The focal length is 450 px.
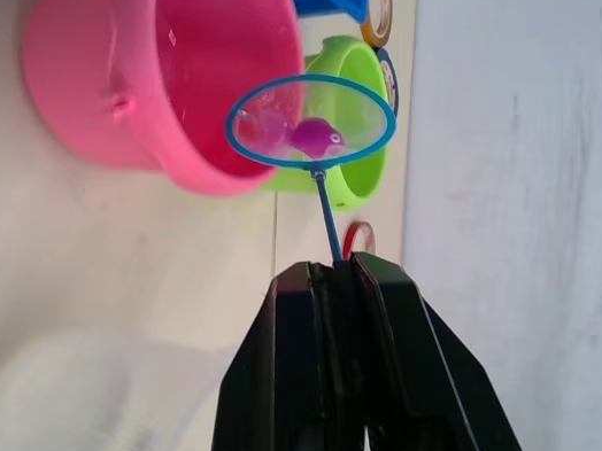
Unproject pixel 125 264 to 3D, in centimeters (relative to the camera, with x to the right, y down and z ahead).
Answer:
(-10.3, 2.3, 26.6)

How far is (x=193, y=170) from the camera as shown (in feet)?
0.608

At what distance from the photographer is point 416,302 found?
70 mm

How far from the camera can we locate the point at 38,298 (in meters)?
0.221

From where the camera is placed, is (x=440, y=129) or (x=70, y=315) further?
(x=440, y=129)

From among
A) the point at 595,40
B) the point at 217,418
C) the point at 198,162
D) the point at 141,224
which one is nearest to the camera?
the point at 217,418

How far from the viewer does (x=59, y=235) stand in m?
0.227

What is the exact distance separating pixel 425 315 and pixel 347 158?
12.8cm

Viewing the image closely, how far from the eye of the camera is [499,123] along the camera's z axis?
705 millimetres

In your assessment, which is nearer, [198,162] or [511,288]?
[198,162]

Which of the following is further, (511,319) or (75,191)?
(511,319)

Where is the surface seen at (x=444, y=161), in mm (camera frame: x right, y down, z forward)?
(235, -106, 749)

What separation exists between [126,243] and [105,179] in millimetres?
40

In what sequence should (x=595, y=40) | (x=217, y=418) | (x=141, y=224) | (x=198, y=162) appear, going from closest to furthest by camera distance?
1. (x=217, y=418)
2. (x=198, y=162)
3. (x=141, y=224)
4. (x=595, y=40)

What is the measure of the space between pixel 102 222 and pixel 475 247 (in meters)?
0.626

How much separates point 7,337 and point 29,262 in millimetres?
36

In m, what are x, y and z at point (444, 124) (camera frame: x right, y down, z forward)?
(0.233, -0.165, 0.745)

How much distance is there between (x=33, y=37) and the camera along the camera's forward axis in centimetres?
20.1

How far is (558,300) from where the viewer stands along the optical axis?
685mm

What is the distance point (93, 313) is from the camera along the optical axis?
0.248 metres

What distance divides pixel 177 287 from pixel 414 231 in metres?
0.552

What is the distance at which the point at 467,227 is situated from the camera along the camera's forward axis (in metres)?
0.739

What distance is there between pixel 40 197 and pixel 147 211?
0.221 feet
